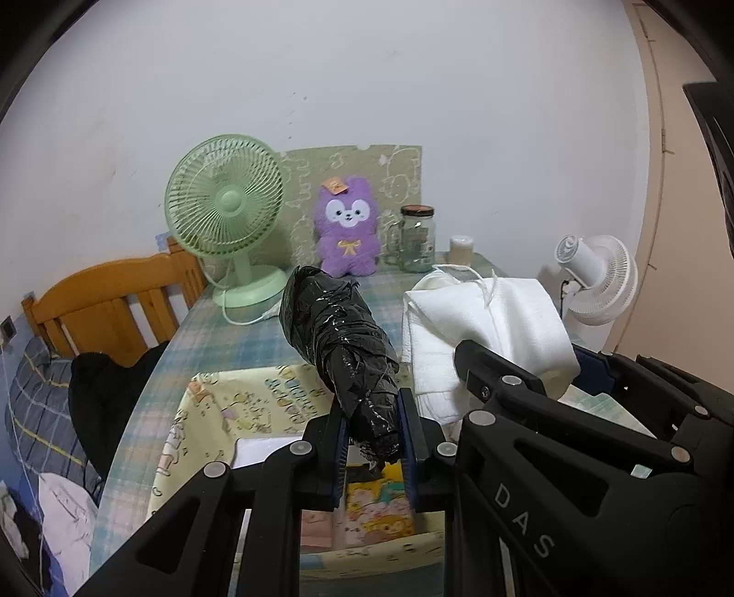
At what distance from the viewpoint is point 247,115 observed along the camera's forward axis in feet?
1.49

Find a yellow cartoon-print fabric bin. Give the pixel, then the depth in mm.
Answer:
[219,414], 223 mm

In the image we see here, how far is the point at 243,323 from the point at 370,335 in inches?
16.27

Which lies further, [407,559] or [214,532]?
[407,559]

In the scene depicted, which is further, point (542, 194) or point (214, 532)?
point (542, 194)

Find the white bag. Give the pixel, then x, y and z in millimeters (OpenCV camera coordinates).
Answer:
(494, 322), at (57, 1, 121)

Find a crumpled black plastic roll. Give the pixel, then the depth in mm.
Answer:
(342,341), 106 mm

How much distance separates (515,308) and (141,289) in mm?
822

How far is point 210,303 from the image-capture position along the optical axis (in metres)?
0.53

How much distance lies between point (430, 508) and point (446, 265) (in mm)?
621

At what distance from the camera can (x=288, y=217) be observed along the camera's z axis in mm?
606

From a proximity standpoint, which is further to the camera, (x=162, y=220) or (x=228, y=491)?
(x=162, y=220)

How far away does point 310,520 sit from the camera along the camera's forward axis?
0.604 ft

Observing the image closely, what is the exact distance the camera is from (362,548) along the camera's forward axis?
0.11 m

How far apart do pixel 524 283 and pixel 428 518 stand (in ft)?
0.58

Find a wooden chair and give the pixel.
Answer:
(113, 299)

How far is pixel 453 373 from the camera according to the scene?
4.97 inches

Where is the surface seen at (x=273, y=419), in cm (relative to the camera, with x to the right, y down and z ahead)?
(-8.8, 9.0, 23.8)

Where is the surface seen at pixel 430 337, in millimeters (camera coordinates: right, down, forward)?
(30, 8, 137)

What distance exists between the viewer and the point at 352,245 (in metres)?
0.56

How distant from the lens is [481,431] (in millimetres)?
58
